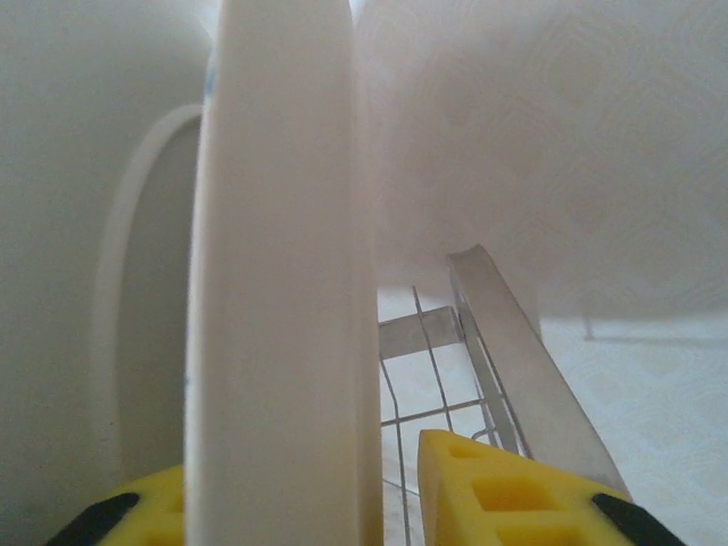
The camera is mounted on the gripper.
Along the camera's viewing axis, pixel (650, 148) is 21.2 cm out.
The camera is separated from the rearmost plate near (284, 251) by 4.8 cm.
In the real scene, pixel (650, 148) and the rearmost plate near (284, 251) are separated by 22.8 cm, point to point.
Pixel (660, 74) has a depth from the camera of 19.5 cm.
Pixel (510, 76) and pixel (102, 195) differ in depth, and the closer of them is pixel (102, 195).
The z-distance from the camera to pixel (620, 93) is 20.7 cm.
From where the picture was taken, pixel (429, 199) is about 30.1 cm away.
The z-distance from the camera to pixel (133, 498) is 6.3 cm.
